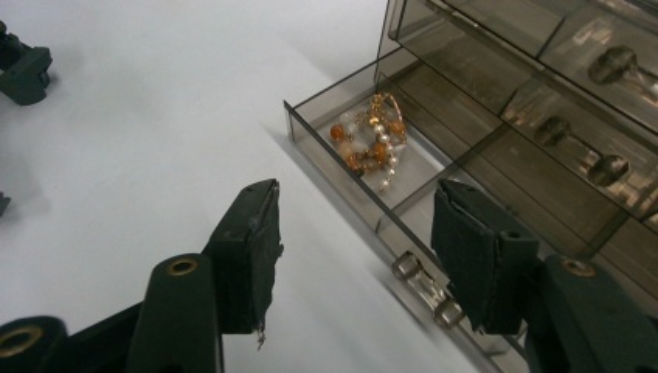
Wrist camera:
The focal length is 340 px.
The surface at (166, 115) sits 21.2 cm from the camera.
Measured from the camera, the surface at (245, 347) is 14.6 cm away.
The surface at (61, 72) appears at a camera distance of 22.9 cm.
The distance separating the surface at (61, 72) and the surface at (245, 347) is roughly 22.5 cm.
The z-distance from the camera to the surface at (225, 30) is 25.7 cm.
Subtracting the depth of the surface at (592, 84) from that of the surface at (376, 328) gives 2.7 cm.
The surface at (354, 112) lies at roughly 21.0 cm from the camera.
